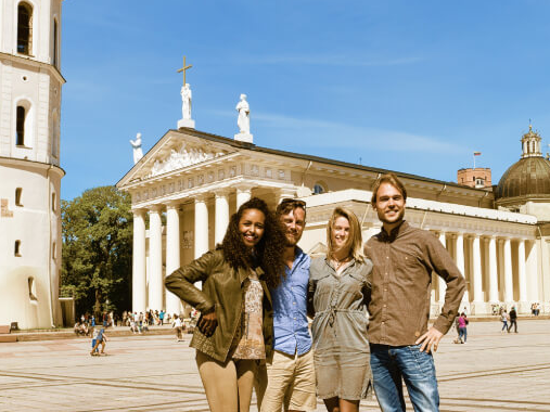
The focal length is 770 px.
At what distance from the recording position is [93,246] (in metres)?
72.2

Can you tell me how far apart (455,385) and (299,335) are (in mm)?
8039

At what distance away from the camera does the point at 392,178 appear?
5310 millimetres

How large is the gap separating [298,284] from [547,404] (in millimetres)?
5758

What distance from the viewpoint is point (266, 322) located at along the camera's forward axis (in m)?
5.09

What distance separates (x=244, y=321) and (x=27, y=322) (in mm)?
38441

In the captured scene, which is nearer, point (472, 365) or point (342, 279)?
point (342, 279)

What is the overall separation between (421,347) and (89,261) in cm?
6771

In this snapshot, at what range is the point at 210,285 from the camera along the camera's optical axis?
16.3ft

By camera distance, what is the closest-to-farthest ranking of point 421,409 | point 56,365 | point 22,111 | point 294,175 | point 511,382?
point 421,409
point 511,382
point 56,365
point 22,111
point 294,175

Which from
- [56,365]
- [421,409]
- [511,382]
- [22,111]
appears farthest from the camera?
[22,111]

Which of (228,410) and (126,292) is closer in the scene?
(228,410)

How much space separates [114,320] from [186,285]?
69070 mm

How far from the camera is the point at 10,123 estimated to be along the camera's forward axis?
41.9m

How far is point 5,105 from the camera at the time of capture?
137 ft

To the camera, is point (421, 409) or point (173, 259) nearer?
point (421, 409)

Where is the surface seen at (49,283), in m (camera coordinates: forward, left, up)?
(43.29, 12.52, -4.32)

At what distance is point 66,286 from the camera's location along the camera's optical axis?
66.5 m

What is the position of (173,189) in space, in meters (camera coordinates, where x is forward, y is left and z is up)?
(63.20, 8.31, 1.37)

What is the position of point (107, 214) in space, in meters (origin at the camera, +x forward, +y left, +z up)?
(71.72, 15.41, -0.76)

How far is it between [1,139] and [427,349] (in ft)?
132

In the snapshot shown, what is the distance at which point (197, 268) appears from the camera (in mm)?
5007

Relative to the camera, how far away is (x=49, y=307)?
141ft
